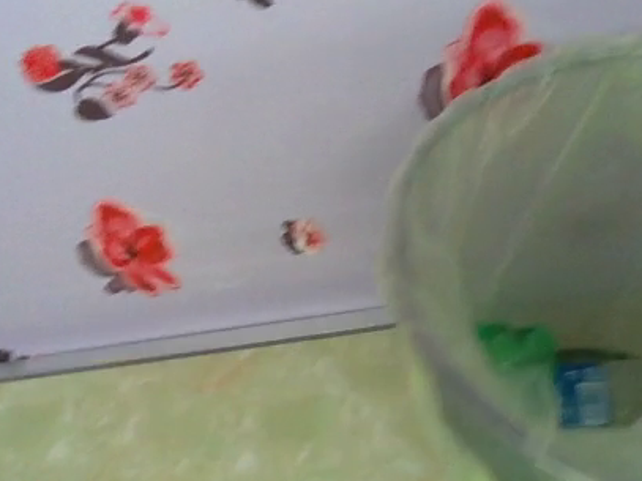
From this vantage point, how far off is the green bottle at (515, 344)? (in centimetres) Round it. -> 41 centimetres
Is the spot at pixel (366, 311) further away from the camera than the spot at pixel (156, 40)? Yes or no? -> yes
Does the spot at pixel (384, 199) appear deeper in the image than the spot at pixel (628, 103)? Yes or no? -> yes
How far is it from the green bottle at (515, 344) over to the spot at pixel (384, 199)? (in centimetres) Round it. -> 17 centimetres
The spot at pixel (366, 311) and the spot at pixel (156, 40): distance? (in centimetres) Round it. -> 32 centimetres
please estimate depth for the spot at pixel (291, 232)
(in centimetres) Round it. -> 54 centimetres
